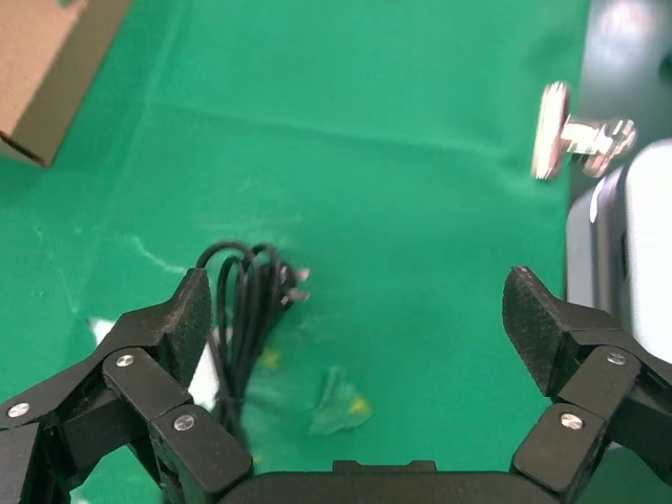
1. From the camera's point of view, is the spot at pixel column 540, row 298 or the spot at pixel column 185, row 98 farther away?
spot at pixel column 185, row 98
2. What distance is there between the spot at pixel column 417, row 280 and the spot at pixel column 540, row 298? I need it in centimetres. Digits only.
19.4
3. Let me know the depth of the spot at pixel column 417, row 280. I need it in centimetres. Digits only.
32.6
